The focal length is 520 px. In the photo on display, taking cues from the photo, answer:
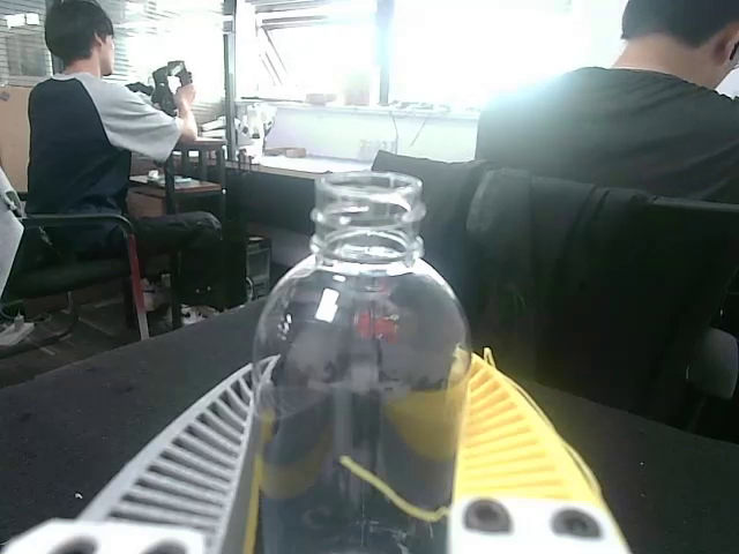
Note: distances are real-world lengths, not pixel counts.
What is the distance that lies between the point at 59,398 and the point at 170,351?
0.307 ft

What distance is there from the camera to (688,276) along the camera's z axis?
22.31 inches

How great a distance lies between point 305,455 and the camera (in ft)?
0.302

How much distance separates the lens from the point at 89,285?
1457mm

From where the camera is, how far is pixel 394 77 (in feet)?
7.701

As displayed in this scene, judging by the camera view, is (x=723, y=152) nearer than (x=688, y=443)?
No

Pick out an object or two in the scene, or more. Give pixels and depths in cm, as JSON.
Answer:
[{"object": "uncapped bottle", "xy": [364, 335], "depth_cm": 9.0}]

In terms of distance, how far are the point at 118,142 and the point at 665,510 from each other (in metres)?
1.546

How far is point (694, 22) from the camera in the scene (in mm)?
632

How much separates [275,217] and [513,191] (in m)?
1.483

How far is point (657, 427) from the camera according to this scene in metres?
0.395

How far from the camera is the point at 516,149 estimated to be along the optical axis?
2.249ft

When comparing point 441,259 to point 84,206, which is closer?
point 441,259

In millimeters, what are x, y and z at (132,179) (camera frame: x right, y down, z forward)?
(-742, -299, 1735)

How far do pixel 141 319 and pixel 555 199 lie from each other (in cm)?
130.2

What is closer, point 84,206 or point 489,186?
point 489,186

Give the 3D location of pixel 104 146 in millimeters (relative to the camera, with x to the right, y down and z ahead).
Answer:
(-708, -348, 1476)

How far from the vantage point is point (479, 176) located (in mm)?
616
